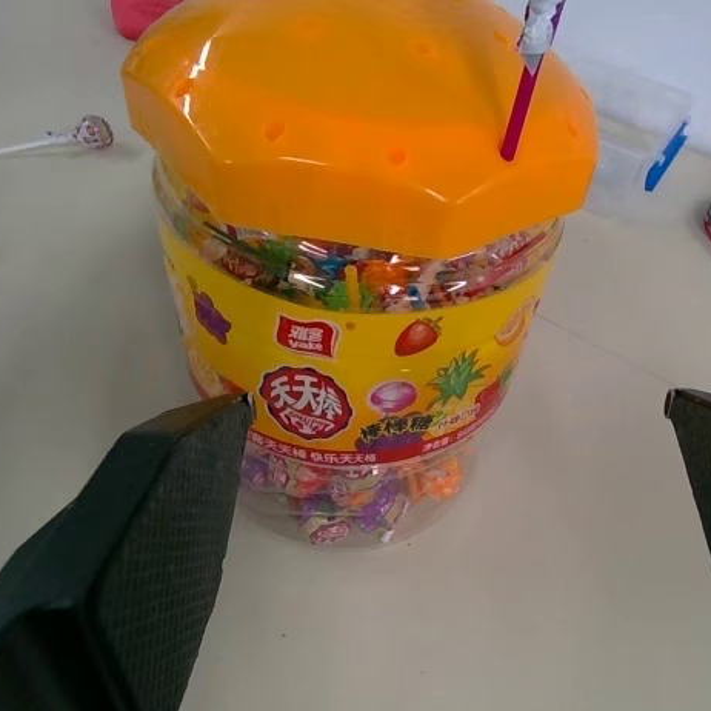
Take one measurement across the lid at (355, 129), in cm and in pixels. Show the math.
Actual size ≈ 12.6 cm
Edge pixels: (137, 129), (596, 129)
Apparent size = 596 − 137 = 459 px
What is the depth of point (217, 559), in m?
0.085
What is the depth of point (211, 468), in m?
0.083
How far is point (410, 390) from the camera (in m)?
0.190
